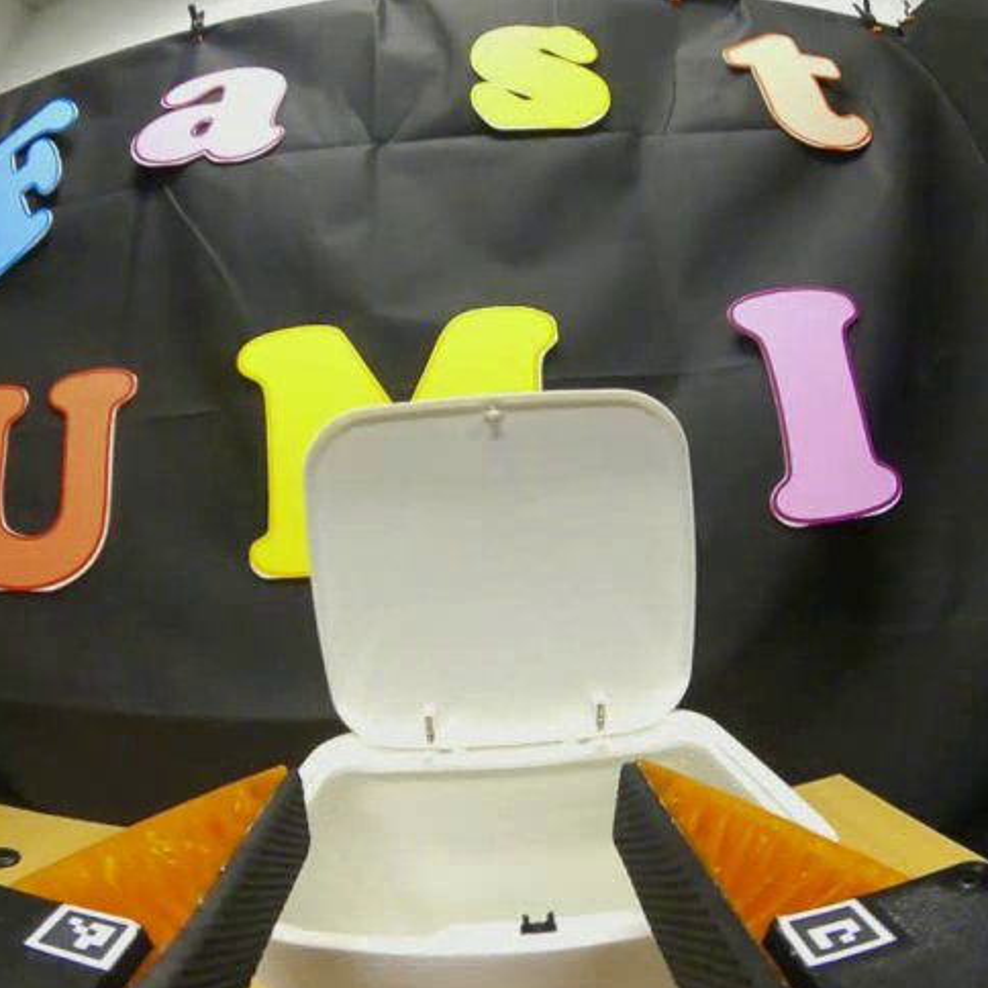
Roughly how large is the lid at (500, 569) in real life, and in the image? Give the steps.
True size ~ 17.8 cm
Edge pixels: (312, 583), (695, 556)
Size in pixels = sqrt((695 - 312)**2 + (583 - 556)**2) = 384 px
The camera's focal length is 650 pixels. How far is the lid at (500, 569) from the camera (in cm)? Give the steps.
Depth = focal length * true size / size in pixels = 650 * 17.8 / 384 = 30.1 cm
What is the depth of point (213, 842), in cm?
10.5
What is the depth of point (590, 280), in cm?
67.5
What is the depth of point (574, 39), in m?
0.687
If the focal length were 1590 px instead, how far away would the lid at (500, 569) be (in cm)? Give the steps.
Depth = focal length * true size / size in pixels = 1590 * 17.8 / 384 = 73.7 cm
